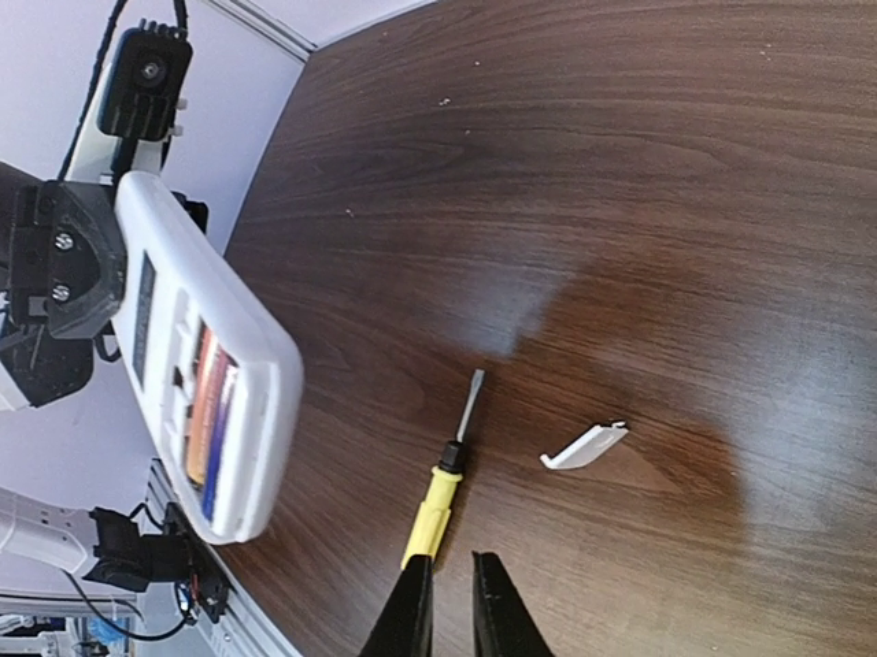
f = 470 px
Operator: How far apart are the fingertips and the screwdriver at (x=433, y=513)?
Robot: My estimate: 19.6 centimeters.
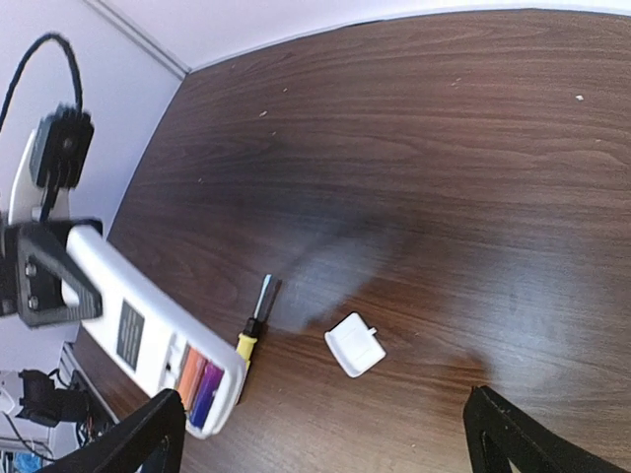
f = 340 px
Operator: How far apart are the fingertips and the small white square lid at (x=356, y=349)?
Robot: My estimate: 19.3 centimeters.
